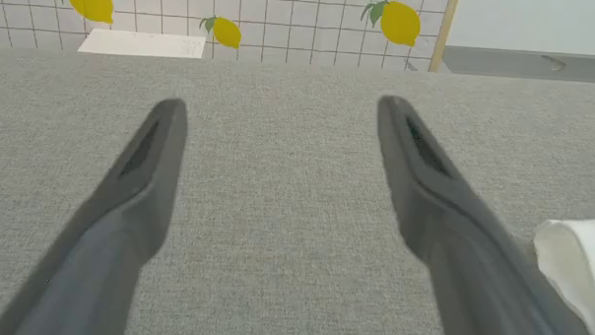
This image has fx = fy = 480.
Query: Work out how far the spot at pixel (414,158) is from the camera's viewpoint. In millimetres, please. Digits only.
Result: 106
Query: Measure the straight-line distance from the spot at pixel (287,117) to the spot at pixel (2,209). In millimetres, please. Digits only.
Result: 189
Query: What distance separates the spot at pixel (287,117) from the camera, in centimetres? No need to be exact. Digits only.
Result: 35
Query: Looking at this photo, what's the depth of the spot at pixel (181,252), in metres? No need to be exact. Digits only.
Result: 0.25
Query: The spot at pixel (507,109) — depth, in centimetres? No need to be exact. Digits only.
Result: 40
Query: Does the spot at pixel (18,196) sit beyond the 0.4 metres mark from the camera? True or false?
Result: false
